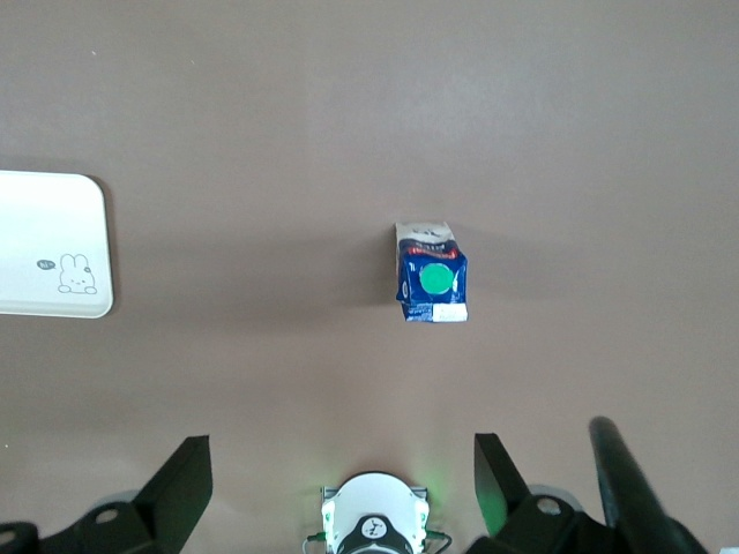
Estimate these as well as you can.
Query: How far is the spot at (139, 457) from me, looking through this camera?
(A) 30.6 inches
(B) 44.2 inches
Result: (A) 30.6 inches
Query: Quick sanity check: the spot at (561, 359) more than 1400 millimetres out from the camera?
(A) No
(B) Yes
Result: (A) No
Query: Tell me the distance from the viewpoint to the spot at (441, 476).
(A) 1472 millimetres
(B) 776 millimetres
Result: (B) 776 millimetres
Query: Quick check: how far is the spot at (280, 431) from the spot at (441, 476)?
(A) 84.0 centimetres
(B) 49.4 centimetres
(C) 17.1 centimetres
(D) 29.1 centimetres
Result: (D) 29.1 centimetres
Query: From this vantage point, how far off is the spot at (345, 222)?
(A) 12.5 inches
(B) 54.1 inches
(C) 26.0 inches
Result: (C) 26.0 inches
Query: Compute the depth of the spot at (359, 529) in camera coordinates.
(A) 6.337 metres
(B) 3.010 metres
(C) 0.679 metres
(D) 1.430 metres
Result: (C) 0.679 metres
